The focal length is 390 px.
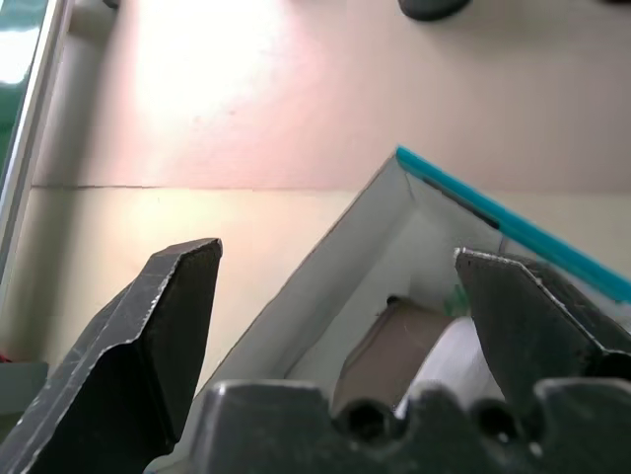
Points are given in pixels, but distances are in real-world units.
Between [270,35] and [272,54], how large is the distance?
2.7 cm

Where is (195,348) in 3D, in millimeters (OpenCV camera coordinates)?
(-23, 23, 79)

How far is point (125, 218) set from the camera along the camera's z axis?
0.38 metres

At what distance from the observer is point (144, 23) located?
46.2cm

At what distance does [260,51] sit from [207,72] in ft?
0.20

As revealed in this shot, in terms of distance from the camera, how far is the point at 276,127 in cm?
35.0

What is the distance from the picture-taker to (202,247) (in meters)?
0.09

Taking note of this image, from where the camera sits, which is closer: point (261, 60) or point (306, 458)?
point (306, 458)

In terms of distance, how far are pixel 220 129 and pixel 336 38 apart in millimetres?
138

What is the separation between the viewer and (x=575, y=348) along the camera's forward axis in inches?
2.47

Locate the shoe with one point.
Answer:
(394, 342)

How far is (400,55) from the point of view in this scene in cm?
32.6

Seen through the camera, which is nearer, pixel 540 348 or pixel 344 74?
pixel 540 348

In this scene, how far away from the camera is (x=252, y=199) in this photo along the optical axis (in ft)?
1.10

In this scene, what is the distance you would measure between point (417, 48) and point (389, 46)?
2.4cm

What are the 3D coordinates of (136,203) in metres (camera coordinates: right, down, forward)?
(-0.172, -0.033, 0.382)

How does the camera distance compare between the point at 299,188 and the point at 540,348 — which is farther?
the point at 299,188

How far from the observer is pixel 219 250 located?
0.337ft
